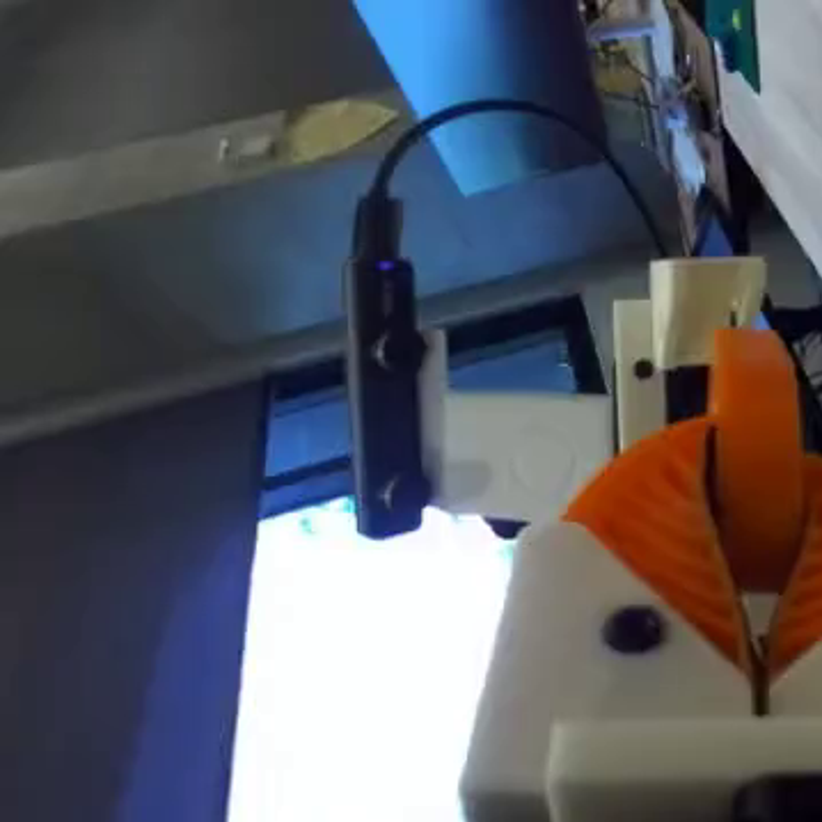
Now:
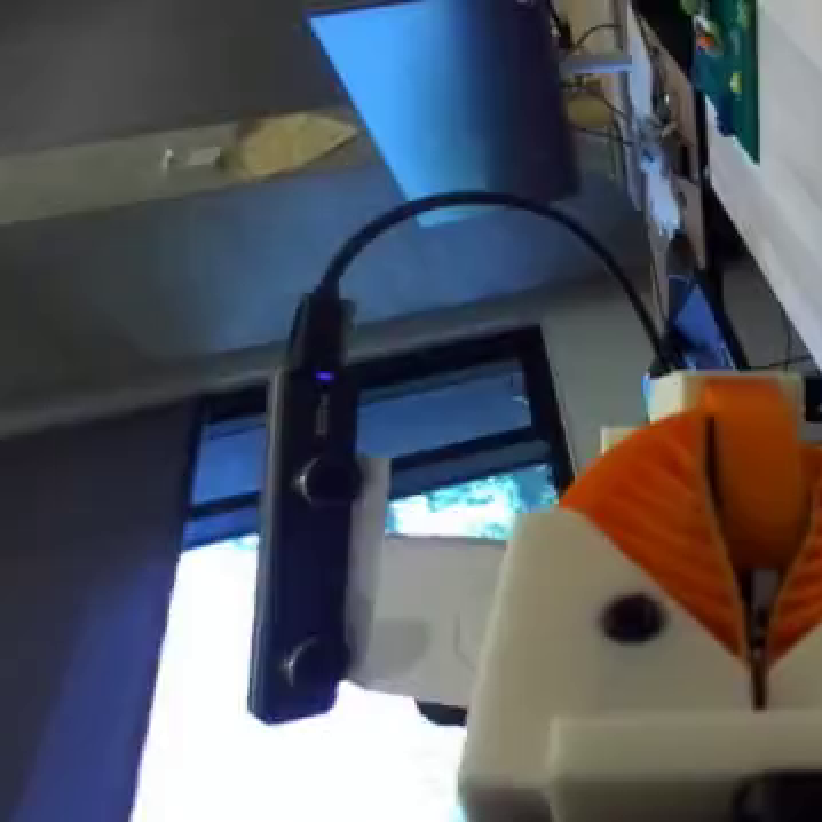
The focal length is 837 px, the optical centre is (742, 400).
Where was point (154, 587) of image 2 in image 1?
[237, 556]
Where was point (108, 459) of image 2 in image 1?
[188, 436]
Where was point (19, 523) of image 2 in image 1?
[113, 497]
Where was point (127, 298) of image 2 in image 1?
[194, 285]
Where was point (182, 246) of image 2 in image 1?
[241, 232]
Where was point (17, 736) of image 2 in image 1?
[127, 688]
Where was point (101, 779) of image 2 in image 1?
[203, 726]
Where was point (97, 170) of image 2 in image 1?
[160, 164]
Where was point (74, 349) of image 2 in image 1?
[150, 335]
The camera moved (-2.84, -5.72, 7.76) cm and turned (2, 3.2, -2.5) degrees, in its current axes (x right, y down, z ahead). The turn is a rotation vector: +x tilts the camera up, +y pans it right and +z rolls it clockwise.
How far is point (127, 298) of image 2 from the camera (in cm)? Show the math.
In image 1: (194, 285)
Lens distortion: small
Without the rotation = (194, 285) rotated by (-2, -3.2, 2.5) degrees = (133, 285)
Parallax in y = 285 - 298 = -13 px
Pixels from centre = 285 - 400 = -115 px
Depth = (focal length * move down - pixels from centre * move ahead) / parallax = (837 * (-5.72) - (-115) * 7.76) / (-13) = (-4787.64 - (-892.4)) / (-13) = -3895.24 / (-13) = 299.6 cm
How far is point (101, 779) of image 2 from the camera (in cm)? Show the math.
In image 1: (203, 726)
Lens distortion: small
Without the rotation = (203, 726) rotated by (-2, -3.2, 2.5) degrees = (111, 748)
Parallax in y = 748 - 779 = -31 px
Pixels from centre = 748 - 400 = 348 px
Depth = (focal length * move down - pixels from centre * move ahead) / parallax = (837 * (-5.72) - 348 * 7.76) / (-31) = (-4787.64 - 2700.48) / (-31) = -7488.12 / (-31) = 241.6 cm
